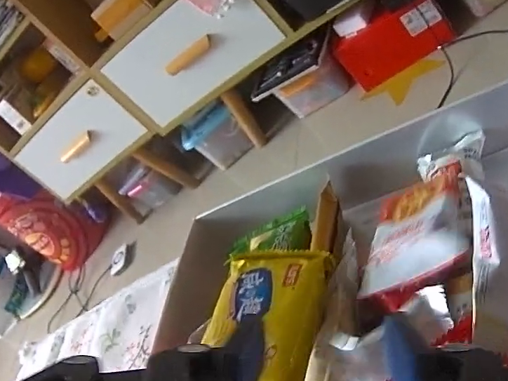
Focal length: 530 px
farthest of the red box near <394, 38> and the blurred silver packet near <359, 358>: The red box.
est. length of the red box near <394, 38>: 8.8 in.
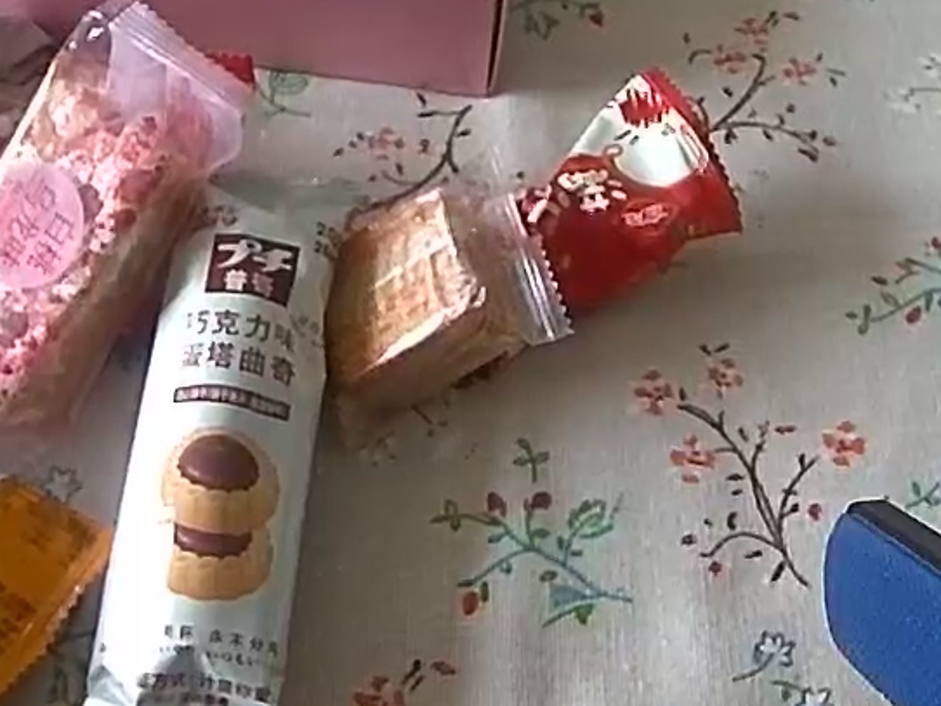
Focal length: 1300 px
farthest of the long silver cookie pack near <221, 484> and the red packet near <629, 203>: The red packet.
